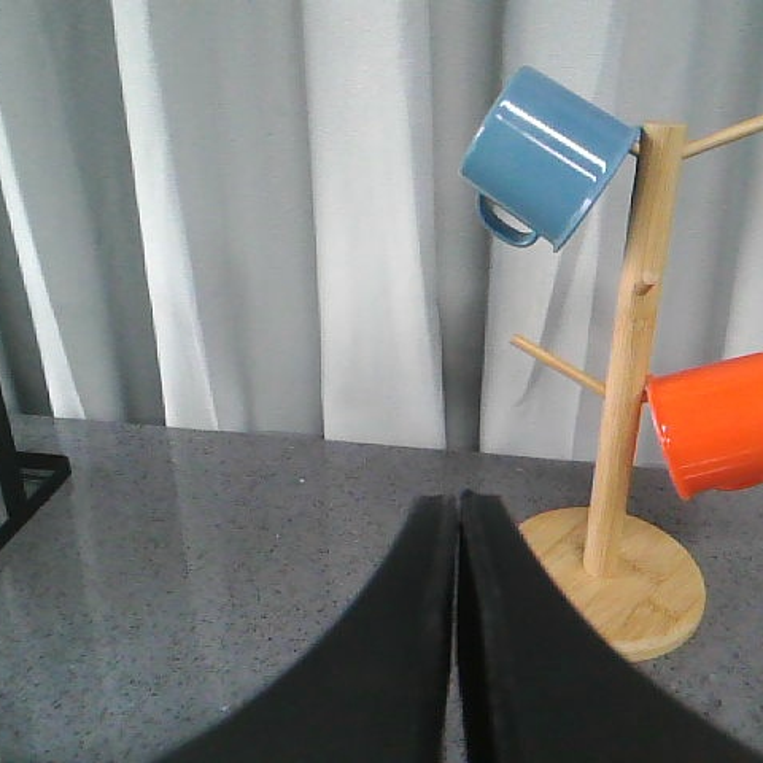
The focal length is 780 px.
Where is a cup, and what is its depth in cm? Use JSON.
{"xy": [546, 151], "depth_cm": 37.4}
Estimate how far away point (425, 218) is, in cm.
56.5
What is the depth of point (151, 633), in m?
0.459
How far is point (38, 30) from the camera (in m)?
0.557
